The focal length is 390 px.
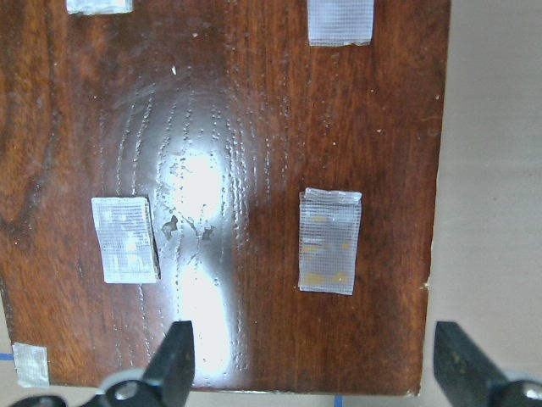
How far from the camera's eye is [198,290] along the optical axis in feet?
0.766

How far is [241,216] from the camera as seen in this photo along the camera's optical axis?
0.726 feet

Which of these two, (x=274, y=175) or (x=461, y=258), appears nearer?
(x=274, y=175)

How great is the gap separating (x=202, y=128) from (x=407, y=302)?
15.2 cm

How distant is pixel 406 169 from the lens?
0.688ft

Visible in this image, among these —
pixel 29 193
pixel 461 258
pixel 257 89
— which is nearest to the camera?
pixel 257 89

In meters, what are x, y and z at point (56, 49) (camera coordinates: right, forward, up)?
(-0.115, 0.208, 0.083)

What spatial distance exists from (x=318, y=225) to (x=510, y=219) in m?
0.301

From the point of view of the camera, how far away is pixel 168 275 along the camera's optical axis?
23.2 cm

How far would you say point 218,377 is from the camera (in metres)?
0.247

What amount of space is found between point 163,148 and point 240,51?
6.6cm

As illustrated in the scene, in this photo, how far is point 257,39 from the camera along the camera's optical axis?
200mm

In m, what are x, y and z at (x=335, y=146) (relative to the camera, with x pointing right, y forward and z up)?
(0.033, 0.209, 0.031)

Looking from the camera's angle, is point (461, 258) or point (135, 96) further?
point (461, 258)

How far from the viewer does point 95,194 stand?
22.4 cm

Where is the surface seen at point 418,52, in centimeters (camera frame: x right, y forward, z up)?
(7.3, 19.7, 7.6)

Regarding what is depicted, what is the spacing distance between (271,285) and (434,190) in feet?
0.344

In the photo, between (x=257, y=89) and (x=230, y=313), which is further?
(x=230, y=313)

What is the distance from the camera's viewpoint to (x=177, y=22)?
20.1cm

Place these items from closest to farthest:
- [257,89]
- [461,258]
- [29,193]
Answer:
[257,89]
[29,193]
[461,258]

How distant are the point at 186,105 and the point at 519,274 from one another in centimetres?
40.7

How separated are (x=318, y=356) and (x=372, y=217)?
0.302 ft

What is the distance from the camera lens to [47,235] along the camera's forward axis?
23.2cm
